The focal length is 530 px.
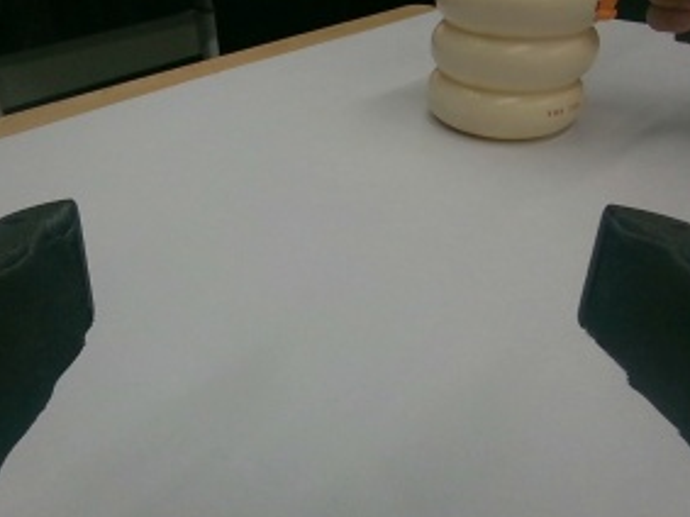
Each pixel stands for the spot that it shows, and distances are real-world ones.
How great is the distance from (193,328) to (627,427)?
0.535 feet

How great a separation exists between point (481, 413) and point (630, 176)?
0.208m

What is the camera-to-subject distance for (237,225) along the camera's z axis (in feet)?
0.916

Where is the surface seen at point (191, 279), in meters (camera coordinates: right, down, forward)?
(-0.072, 0.010, 0.243)

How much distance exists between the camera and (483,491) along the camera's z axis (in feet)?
0.546

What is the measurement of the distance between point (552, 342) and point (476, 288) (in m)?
0.039

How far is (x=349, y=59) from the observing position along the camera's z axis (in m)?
0.502

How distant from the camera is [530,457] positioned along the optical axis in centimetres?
17.6

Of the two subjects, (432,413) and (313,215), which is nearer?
(432,413)

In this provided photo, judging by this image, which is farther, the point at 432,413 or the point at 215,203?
the point at 215,203

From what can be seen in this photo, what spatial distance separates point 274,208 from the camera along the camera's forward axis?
293 millimetres

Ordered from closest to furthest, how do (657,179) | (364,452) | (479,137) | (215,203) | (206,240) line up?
1. (364,452)
2. (206,240)
3. (215,203)
4. (657,179)
5. (479,137)

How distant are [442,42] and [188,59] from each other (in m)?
1.760

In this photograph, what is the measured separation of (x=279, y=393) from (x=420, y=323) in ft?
0.220

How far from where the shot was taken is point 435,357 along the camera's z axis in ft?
0.686

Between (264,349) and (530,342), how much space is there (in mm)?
105

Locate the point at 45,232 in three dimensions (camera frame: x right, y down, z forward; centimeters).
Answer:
(-4.4, -0.4, 7.5)

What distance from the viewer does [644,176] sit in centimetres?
32.5

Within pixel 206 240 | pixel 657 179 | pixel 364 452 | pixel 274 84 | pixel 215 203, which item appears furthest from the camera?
pixel 274 84

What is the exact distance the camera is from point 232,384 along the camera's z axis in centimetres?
19.5

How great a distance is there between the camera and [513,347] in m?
0.214

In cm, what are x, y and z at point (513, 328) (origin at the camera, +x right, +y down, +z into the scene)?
(6.8, 2.8, 22.3)

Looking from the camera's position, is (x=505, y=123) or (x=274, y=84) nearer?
(x=505, y=123)
